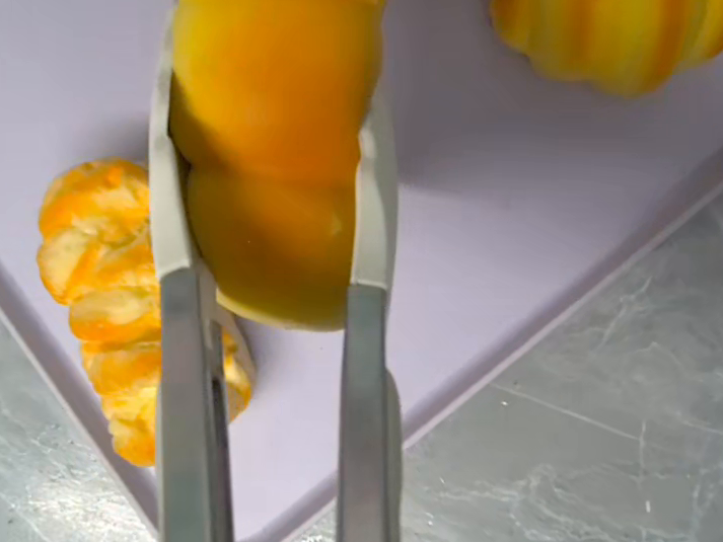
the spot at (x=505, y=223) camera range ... 28 centimeters.
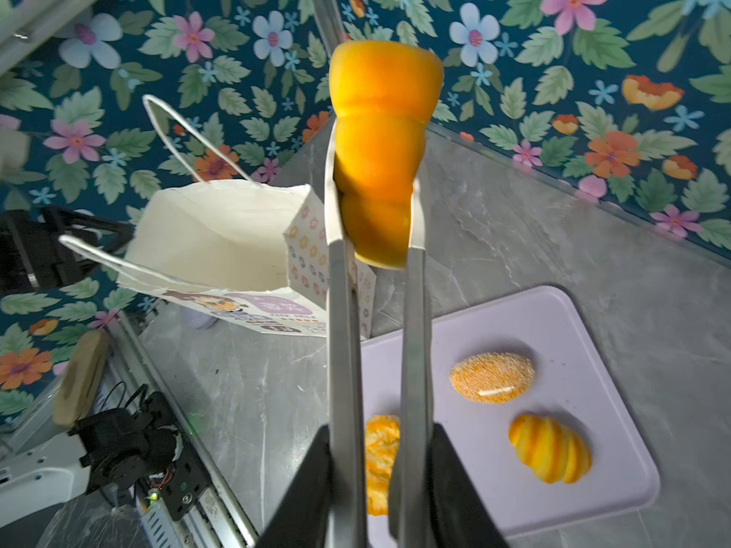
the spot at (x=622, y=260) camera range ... 46 centimeters.
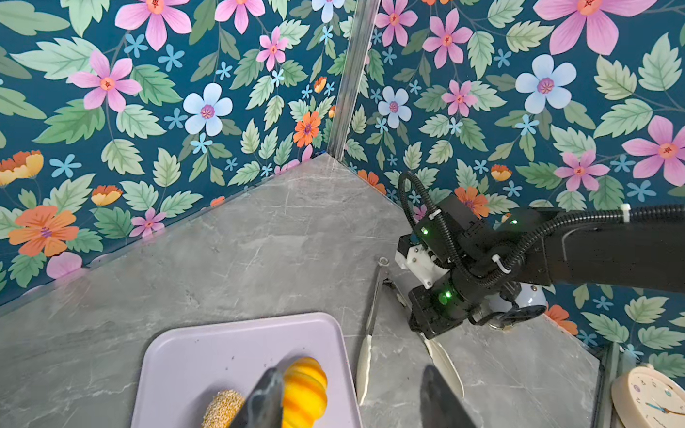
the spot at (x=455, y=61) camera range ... 59 centimeters.
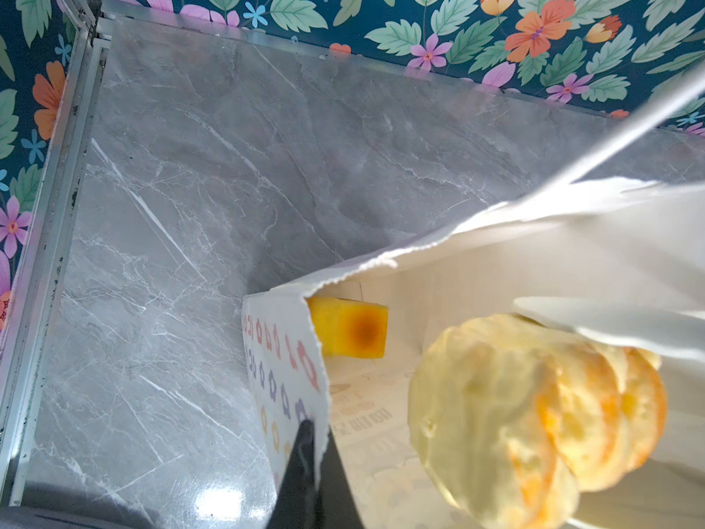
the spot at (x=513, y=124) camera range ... 49 centimeters.
